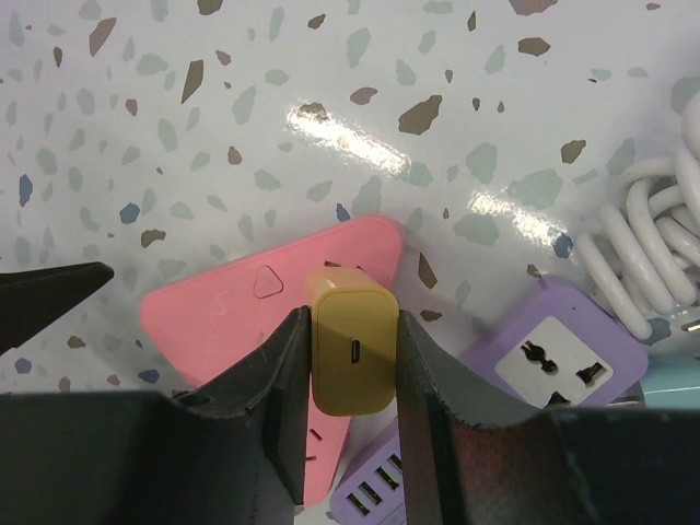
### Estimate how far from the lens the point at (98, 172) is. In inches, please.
It's roughly 10.7 in from the lens.

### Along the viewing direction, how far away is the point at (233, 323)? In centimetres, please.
Somewhere near 20.8 cm.

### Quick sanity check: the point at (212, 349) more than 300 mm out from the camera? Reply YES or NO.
NO

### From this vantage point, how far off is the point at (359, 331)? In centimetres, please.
About 13.4 cm.

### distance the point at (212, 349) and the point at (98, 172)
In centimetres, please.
I get 15.1 cm.

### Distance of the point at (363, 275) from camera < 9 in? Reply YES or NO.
YES

